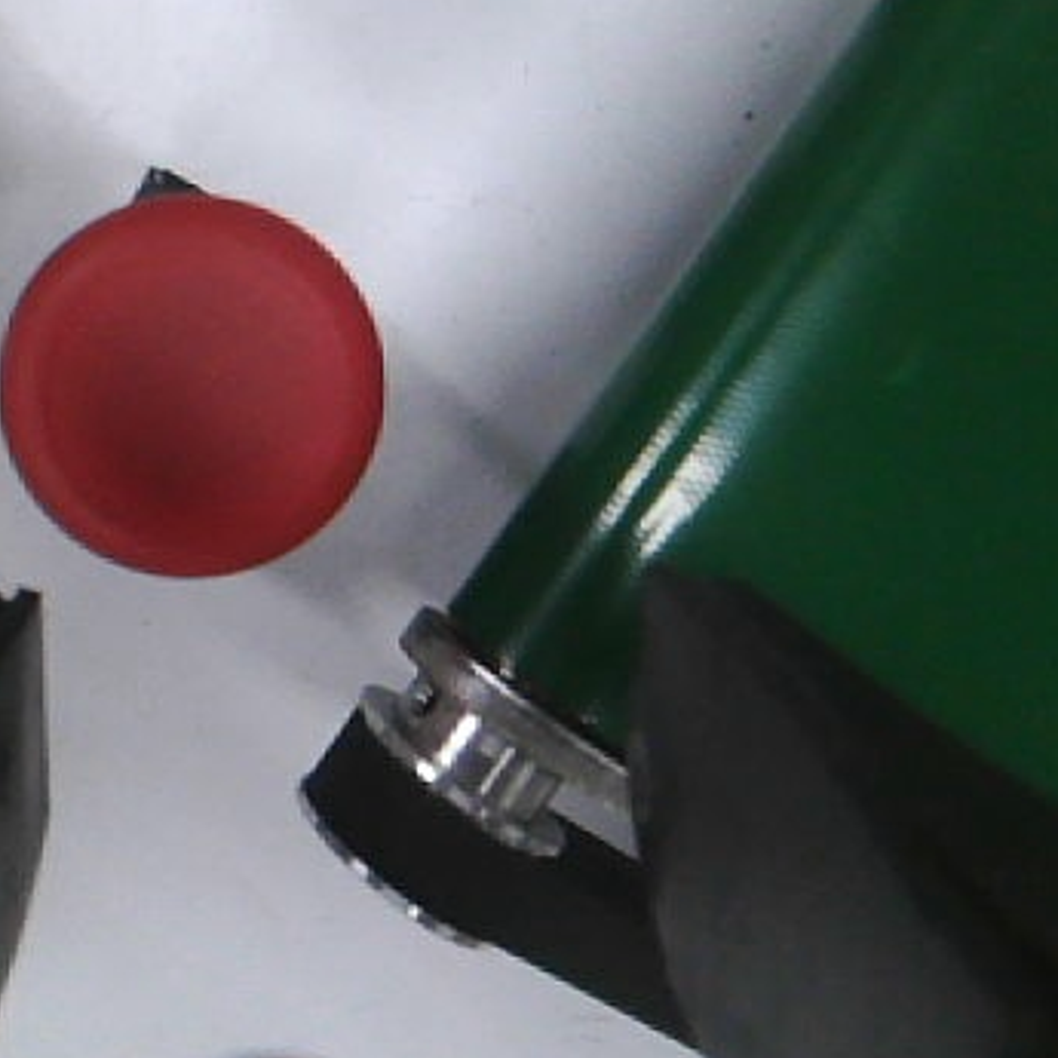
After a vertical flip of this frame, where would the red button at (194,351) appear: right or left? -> Left.
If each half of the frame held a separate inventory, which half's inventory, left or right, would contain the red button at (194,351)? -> Left.
